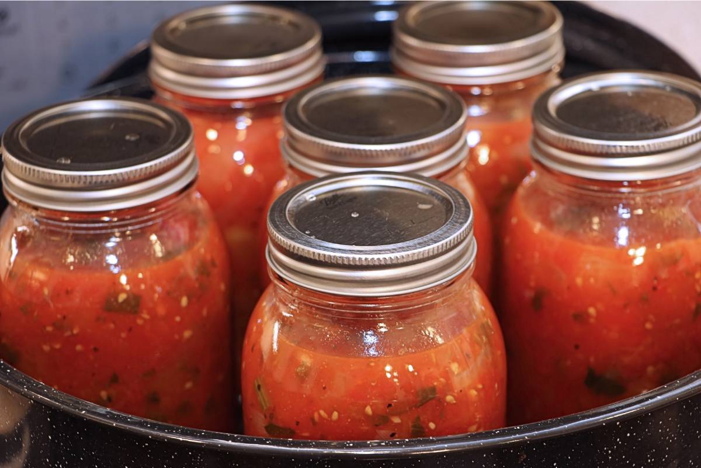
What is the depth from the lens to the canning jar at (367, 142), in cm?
67.9
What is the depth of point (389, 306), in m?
0.598
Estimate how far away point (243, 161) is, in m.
0.720
